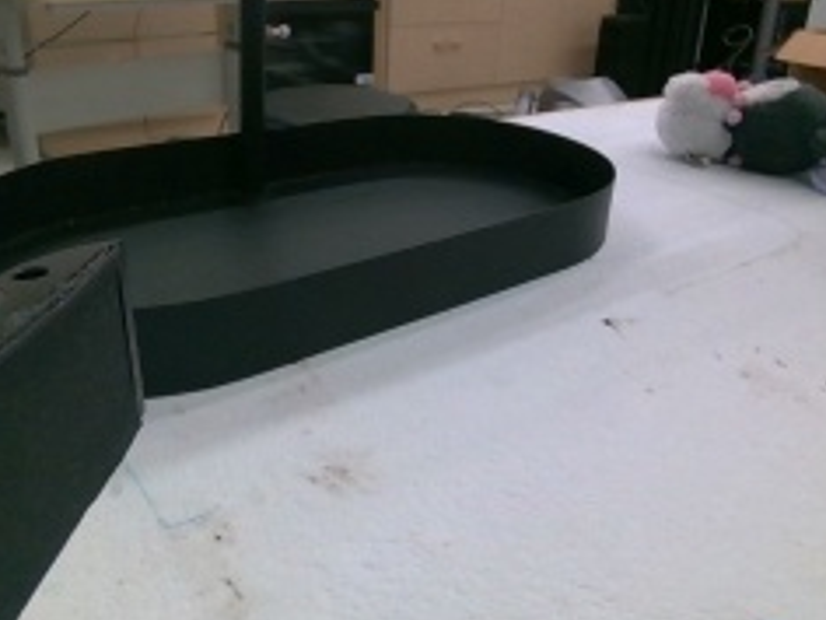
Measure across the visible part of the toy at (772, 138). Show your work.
Real size ≈ 5.6 cm
Opposite edges: (765, 172), (786, 79)
Size in the image = √((786 - 765)² + (172 - 79)²) = 95 px
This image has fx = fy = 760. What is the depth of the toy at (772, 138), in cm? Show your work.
Depth = focal length · real size / size in the image = 760 · 5.6 / 95 = 44.8 cm
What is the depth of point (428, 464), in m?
0.203
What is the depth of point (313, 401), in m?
0.226
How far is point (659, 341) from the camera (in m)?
0.269
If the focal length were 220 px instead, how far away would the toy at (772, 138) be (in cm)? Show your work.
Depth = focal length · real size / size in the image = 220 · 5.6 / 95 = 13.0 cm
